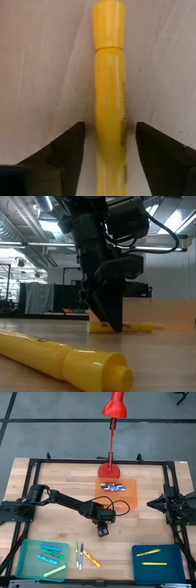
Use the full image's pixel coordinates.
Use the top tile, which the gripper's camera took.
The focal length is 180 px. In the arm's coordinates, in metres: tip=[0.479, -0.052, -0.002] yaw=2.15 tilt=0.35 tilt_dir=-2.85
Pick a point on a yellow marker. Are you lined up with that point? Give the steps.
Yellow marker: pixel (110, 98)
Where the gripper would land: (104, 130)
Offset right in the image ≈ -0.001 m
Offset up in the image ≈ 0.020 m
Image right, in the arm's axes = (cos(yaw), sin(yaw)) = (cos(2.15), sin(2.15)) = (-0.547, 0.837)
Image up, in the arm's axes = (-sin(yaw), cos(yaw)) = (-0.837, -0.547)
Move = offset right × image right + offset up × image up = -0.001 × (-0.547, 0.837) + 0.020 × (-0.837, -0.547) = (-0.016, -0.012) m
Goal = tip + move = (0.479, -0.052) + (-0.016, -0.012) = (0.463, -0.064) m
Distance to move = √((-0.016)² + (-0.012)²) = 0.02000 m
Lined up (within 0.02 m)? 0.02000 ≥ 0.02, so no
